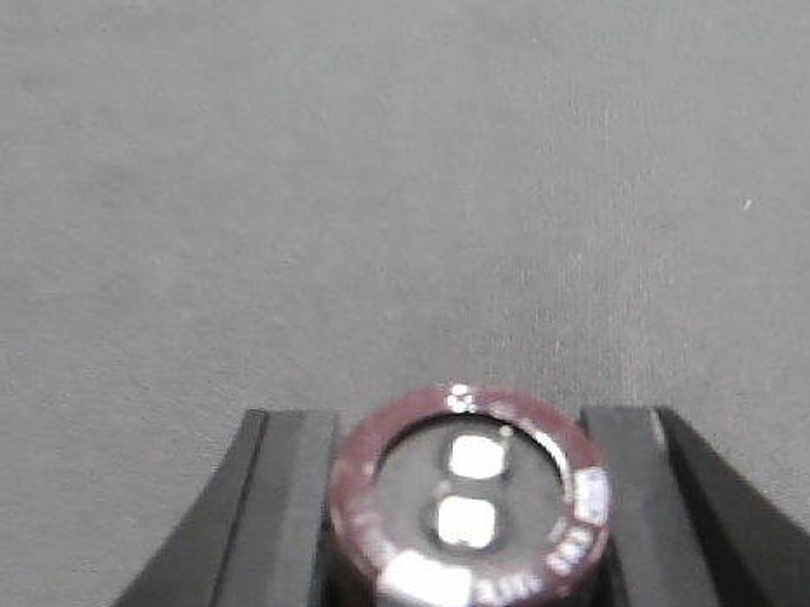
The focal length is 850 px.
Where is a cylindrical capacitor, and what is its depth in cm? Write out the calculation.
Location: (467, 502)
Endpoints: (333, 533), (606, 533)
Size in the image = 606 - 333 = 273 px
Actual size ≈ 2.8 cm
Distance = focal length × actual size / size in the image = 850 × 2.8 / 273 = 8.7 cm
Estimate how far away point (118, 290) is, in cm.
39.9
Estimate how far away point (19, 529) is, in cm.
32.4
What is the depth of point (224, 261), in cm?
41.5
